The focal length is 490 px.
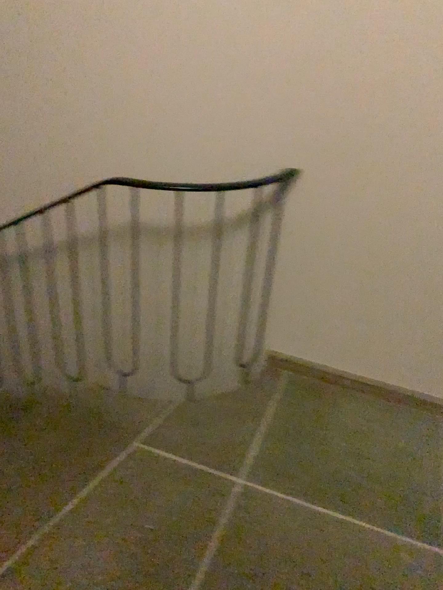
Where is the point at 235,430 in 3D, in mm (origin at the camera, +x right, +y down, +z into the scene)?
(57, 549, 1896)

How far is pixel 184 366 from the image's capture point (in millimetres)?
2504

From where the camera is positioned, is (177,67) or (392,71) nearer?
(392,71)

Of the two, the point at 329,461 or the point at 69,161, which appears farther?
the point at 69,161

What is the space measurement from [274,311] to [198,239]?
1.51ft

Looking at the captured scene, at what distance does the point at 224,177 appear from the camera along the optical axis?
1989 millimetres

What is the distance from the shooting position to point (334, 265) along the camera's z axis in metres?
1.99

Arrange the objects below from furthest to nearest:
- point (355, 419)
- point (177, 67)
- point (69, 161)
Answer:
1. point (69, 161)
2. point (355, 419)
3. point (177, 67)

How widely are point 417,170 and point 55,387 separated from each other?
2074mm

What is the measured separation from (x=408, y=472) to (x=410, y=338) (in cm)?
52

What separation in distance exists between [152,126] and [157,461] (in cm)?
130

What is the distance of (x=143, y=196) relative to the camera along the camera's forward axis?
2164 millimetres

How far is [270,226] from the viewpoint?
2020 mm

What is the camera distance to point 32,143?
2.24 m

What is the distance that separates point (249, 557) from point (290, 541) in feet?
0.47

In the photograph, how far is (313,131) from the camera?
179 cm

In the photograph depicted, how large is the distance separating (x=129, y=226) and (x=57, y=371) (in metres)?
1.03

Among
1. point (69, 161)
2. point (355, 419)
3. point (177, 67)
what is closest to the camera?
point (177, 67)

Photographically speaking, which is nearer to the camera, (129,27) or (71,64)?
(129,27)

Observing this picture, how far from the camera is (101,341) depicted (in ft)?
8.58

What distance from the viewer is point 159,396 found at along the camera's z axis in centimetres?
264

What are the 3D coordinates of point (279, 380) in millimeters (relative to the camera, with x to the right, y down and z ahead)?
(262, 411, 2203)

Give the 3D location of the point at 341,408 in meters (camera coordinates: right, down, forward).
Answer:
(0.50, 0.50, 2.05)
